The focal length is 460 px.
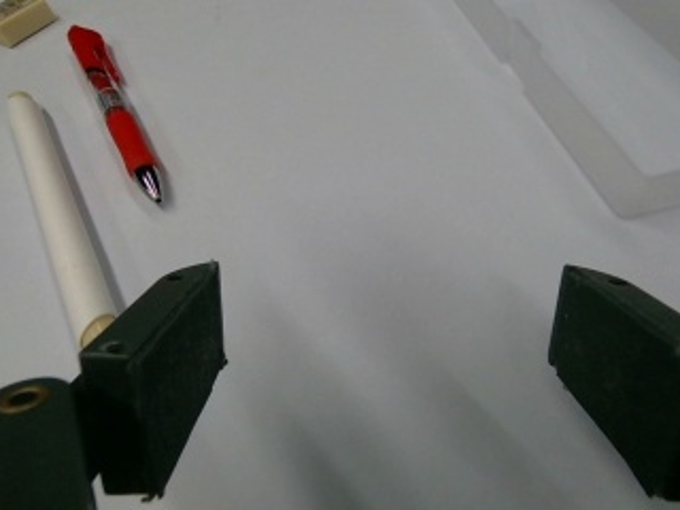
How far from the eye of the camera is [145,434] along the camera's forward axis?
0.064 meters

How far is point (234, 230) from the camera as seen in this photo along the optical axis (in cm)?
16.1

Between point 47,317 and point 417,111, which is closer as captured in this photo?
point 47,317

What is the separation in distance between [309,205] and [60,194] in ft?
0.307

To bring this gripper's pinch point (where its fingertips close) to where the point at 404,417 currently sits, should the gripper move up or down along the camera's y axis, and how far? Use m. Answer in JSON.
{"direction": "down", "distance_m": 0.034}

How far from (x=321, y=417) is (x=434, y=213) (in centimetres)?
7.6

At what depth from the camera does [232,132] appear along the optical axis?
191 millimetres

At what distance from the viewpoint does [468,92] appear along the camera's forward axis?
0.190 m

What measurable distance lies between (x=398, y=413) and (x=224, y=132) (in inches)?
5.22

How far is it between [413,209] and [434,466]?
82 mm

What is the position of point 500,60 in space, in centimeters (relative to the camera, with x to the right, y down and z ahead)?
(7.0, -8.5, 20.1)

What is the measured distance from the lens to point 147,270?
0.155m

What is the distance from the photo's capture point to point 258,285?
147 millimetres

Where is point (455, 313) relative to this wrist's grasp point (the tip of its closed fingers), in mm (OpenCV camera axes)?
(25, 8, 22)

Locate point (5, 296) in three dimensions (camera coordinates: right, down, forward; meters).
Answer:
(-0.113, 0.014, 0.155)

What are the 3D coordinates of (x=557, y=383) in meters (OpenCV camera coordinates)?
(0.057, 0.034, 0.120)

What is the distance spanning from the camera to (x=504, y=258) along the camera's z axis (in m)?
0.143

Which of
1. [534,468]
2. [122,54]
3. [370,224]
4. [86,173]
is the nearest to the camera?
[534,468]

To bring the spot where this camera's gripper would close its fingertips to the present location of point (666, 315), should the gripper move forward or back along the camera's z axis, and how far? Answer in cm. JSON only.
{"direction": "back", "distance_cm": 3.8}

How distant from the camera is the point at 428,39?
21.5 centimetres

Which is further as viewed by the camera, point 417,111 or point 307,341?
point 417,111

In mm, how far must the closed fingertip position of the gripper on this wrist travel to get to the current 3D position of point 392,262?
36

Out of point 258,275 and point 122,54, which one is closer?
point 258,275

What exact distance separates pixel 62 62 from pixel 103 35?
0.027 meters

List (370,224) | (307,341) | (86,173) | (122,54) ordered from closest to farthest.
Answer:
(307,341) → (370,224) → (86,173) → (122,54)

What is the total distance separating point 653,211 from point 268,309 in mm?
127

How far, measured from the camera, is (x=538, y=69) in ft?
0.635
